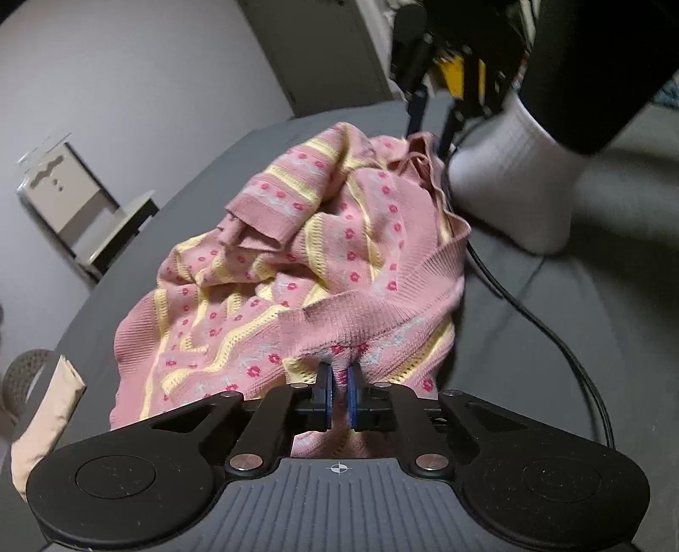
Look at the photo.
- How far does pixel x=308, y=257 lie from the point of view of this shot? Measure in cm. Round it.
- 23 centimeters.
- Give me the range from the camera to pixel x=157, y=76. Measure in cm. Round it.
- 134 centimeters.
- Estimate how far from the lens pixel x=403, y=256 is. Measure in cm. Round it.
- 21 centimeters.
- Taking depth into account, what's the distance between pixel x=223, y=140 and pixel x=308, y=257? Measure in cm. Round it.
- 210 centimeters.
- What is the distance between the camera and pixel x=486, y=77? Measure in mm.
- 182 millimeters.
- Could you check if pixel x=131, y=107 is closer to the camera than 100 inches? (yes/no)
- Yes.
